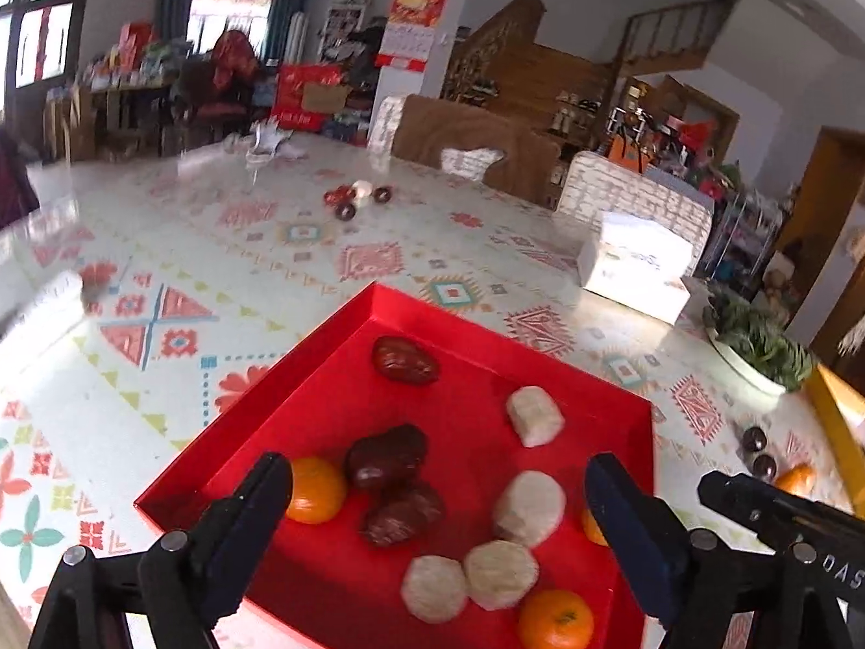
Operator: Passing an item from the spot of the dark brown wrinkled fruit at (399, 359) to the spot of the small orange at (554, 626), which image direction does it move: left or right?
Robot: Right.
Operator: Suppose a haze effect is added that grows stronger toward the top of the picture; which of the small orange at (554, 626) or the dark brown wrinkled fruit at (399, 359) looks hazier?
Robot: The dark brown wrinkled fruit.
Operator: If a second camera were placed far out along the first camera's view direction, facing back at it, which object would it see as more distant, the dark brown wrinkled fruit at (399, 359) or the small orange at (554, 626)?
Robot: The small orange.
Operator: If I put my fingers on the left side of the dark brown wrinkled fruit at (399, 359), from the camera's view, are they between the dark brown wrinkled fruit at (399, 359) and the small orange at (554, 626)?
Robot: No.
